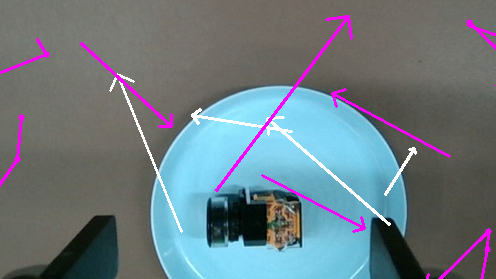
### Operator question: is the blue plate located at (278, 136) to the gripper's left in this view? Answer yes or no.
no

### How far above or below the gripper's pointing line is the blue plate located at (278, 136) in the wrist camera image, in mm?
5mm up

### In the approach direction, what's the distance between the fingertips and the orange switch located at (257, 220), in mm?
about 131mm

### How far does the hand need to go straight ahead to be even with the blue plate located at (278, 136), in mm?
about 160mm

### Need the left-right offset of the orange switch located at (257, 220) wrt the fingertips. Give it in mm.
1mm right

